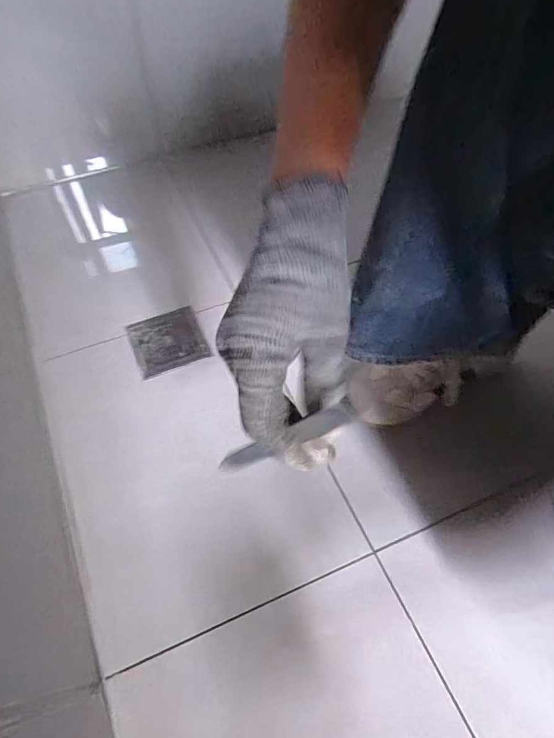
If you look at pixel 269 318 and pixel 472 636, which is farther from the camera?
pixel 472 636

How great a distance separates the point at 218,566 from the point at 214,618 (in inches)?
2.01

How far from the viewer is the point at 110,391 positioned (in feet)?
1.71

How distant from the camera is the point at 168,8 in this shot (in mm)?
1053

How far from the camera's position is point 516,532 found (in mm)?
439

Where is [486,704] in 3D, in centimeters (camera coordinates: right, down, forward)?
(19.9, 32.0, 35.2)

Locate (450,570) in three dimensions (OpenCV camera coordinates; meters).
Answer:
(0.185, 0.220, 0.418)

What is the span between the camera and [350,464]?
0.48 meters

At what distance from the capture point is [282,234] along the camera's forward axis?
0.23 meters

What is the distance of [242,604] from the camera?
0.39m

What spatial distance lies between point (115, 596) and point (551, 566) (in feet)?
1.50

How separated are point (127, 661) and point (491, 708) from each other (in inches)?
13.85

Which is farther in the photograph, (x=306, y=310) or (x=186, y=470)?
(x=186, y=470)

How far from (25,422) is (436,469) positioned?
0.60 m

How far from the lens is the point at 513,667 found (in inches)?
14.63

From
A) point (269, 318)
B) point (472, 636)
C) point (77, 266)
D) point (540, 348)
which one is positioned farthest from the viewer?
point (77, 266)

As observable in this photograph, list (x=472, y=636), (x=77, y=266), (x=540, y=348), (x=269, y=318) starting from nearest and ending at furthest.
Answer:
1. (x=269, y=318)
2. (x=472, y=636)
3. (x=540, y=348)
4. (x=77, y=266)

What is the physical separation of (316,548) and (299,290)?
327mm

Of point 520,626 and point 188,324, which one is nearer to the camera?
point 520,626

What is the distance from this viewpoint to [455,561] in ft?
1.39

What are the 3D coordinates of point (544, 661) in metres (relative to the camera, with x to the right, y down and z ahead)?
(0.263, 0.290, 0.374)

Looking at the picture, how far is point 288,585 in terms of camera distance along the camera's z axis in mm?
404

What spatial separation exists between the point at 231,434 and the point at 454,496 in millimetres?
332
